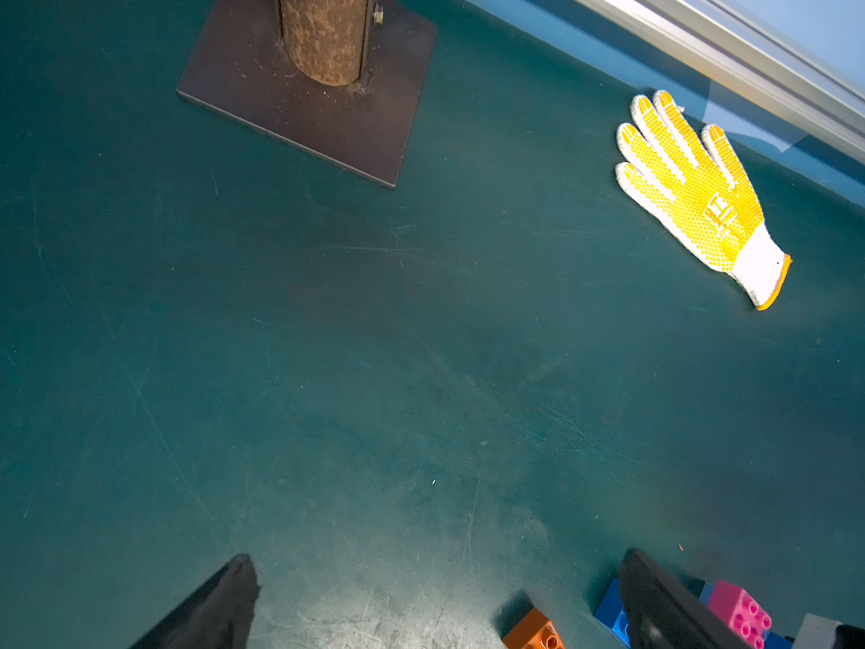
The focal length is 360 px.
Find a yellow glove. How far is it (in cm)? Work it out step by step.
Position in the image: (690, 187)
Edge pixels: (637, 128), (788, 266)
Span in the image = sqrt((788 - 637)^2 + (266 - 128)^2) = 205 px
True span ≈ 20.2 cm
Depth = focal length * true span / span in the image = 360 * 20.2 / 205 = 35.5 cm
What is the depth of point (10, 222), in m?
0.20
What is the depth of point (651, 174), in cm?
33.9
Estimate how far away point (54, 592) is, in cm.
18.1
